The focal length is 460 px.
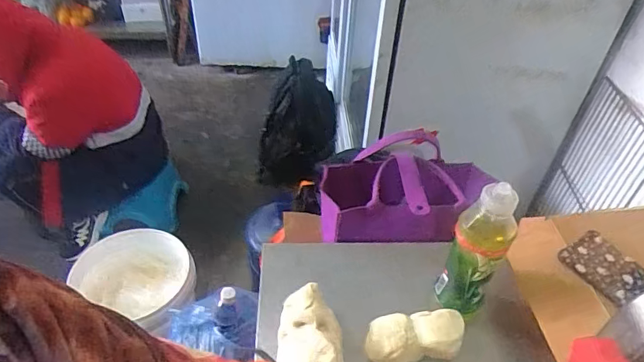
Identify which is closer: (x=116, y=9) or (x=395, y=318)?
(x=395, y=318)

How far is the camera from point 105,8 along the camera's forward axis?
237.3cm

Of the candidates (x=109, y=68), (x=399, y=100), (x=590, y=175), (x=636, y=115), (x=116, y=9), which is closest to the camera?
(x=636, y=115)

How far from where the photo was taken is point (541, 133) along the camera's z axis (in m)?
1.271

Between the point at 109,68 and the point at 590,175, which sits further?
the point at 109,68

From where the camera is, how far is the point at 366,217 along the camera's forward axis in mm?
787

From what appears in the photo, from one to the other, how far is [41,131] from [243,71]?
50.04 inches

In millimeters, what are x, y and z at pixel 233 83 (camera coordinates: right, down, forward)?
(-468, -515, 2422)

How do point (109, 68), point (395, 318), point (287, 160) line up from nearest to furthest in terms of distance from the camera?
1. point (395, 318)
2. point (109, 68)
3. point (287, 160)

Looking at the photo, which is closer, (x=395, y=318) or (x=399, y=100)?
(x=395, y=318)

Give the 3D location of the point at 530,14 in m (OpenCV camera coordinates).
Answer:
(0.468, -0.373, 1.031)

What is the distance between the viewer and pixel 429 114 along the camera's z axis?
1.314 m

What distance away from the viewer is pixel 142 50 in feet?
8.197

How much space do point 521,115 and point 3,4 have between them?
4.420 feet

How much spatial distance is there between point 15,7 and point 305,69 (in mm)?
959

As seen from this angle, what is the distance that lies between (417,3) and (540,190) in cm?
71.0

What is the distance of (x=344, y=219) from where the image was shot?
2.597ft

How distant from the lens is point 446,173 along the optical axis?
87.0cm

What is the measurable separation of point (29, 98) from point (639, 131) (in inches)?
58.98

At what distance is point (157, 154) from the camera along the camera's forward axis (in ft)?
5.128

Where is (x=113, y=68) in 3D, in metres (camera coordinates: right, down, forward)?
(-0.658, -0.356, 1.450)

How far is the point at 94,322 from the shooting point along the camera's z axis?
9.38 inches

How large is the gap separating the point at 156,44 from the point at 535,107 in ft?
6.466
